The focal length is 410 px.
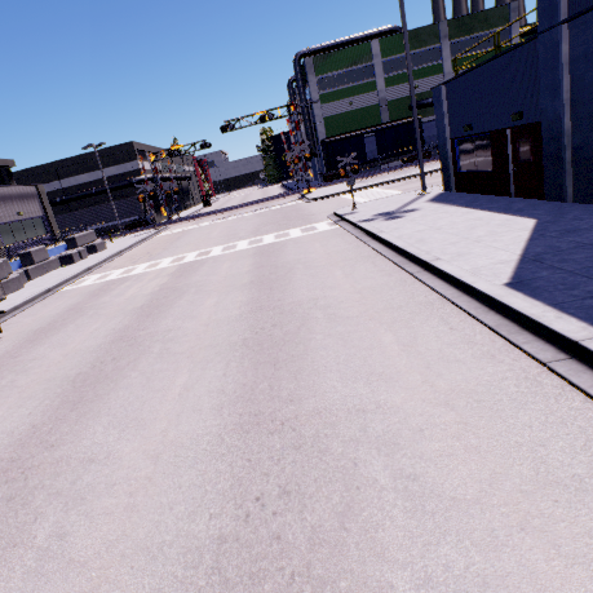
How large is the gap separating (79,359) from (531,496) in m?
9.20

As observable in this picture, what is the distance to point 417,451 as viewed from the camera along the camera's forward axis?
464 centimetres

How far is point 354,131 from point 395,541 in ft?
172

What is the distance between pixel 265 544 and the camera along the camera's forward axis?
3788 mm

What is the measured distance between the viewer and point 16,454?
235 inches

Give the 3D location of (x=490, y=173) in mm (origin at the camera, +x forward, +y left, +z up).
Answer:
(17714, -7719, 4993)

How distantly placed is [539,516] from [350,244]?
12.5m

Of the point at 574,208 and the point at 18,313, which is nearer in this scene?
the point at 574,208

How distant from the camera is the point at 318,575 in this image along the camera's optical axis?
344 centimetres

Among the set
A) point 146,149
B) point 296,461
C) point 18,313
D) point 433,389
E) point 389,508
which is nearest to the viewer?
point 389,508

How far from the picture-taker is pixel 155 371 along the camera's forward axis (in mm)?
7960

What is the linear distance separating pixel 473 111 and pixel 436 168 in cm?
1978

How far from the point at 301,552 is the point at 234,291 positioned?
31.2ft

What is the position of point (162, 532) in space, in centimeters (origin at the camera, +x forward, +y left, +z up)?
(409, 138, -240)

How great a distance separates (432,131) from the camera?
54266 millimetres

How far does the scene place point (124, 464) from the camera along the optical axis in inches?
207

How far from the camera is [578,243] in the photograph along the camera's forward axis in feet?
31.2

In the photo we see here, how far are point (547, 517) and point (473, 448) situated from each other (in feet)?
3.07

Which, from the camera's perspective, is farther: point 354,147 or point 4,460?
point 354,147

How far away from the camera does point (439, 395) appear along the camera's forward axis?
5540 mm

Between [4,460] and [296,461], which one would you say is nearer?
[296,461]

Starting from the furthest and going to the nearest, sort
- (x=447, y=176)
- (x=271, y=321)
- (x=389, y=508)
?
(x=447, y=176) > (x=271, y=321) > (x=389, y=508)

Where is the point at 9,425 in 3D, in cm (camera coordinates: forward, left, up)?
(690, 516, -232)
